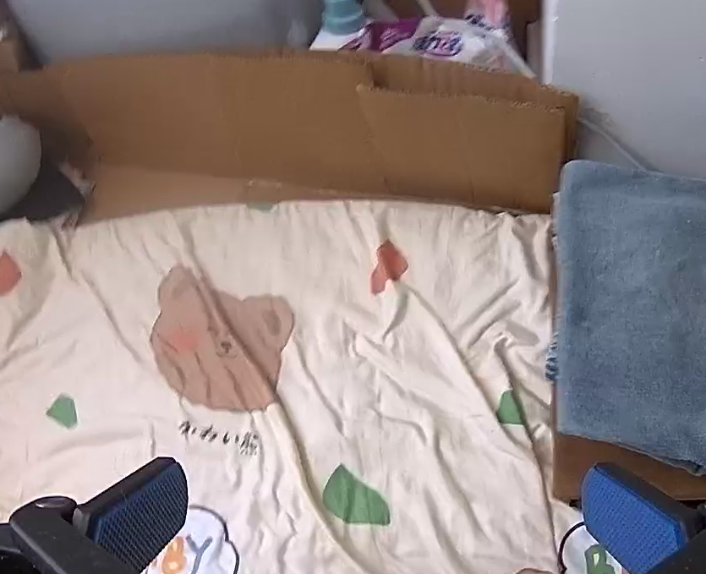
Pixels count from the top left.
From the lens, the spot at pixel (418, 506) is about 61 centimetres away.
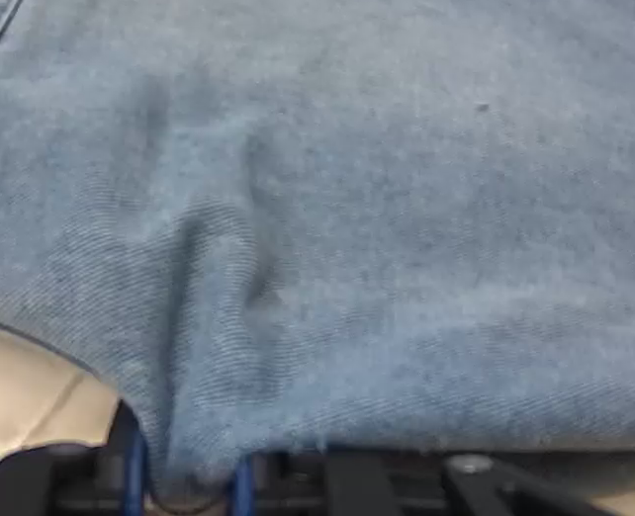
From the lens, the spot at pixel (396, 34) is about 19 centimetres away.
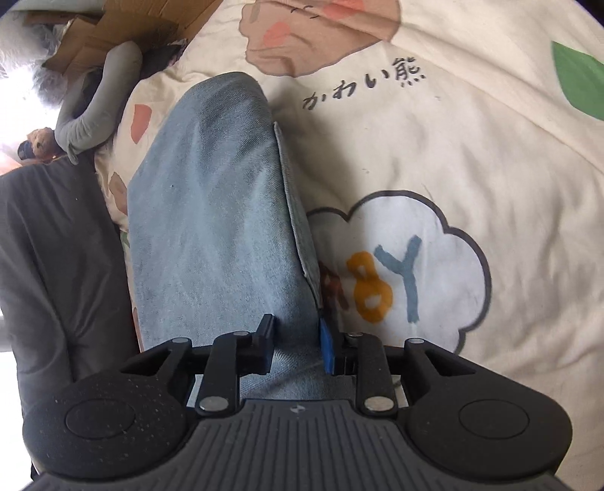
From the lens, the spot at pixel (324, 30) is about 19 centimetres away.
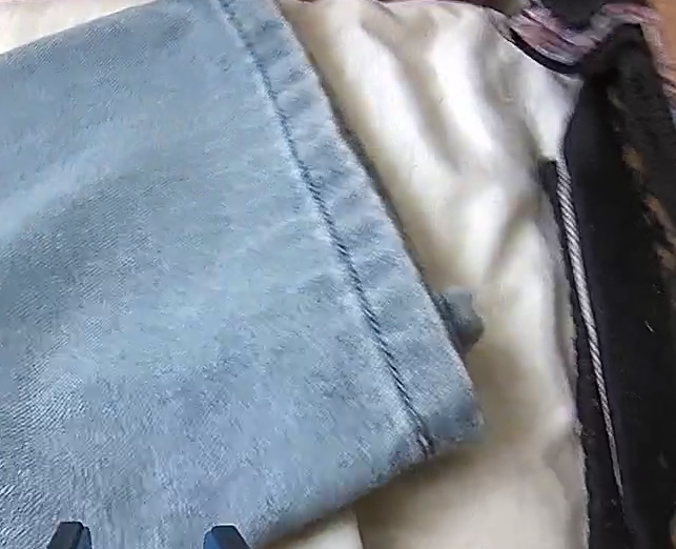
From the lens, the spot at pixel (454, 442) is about 21 centimetres away.
